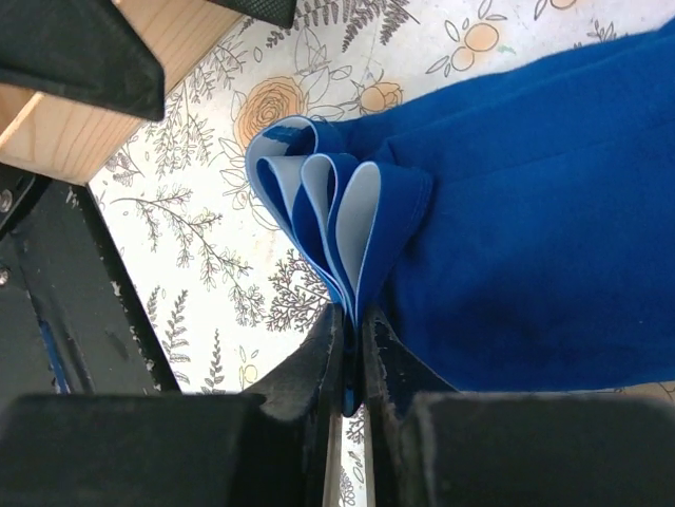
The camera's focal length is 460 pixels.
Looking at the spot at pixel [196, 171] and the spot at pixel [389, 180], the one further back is the spot at pixel [196, 171].
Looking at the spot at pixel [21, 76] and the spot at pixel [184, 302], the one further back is the spot at pixel [184, 302].
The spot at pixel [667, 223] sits 12.3 centimeters from the camera.
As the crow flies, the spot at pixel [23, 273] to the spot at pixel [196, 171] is 15.0 centimeters.
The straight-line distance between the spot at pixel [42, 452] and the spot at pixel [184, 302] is 19.6 centimeters.
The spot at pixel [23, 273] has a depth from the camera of 29.2 centimeters.
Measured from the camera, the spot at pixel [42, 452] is 3.3 centimeters away.
